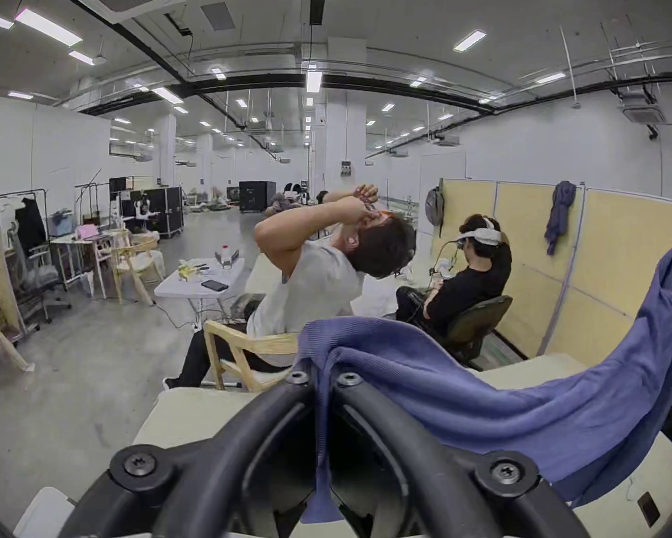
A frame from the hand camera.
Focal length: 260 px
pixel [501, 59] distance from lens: 458 cm
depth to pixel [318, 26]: 437 cm
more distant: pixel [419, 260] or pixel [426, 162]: Pixel [426, 162]
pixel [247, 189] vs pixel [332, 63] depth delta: 296 cm
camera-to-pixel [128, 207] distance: 452 cm
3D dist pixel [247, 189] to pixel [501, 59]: 885 cm
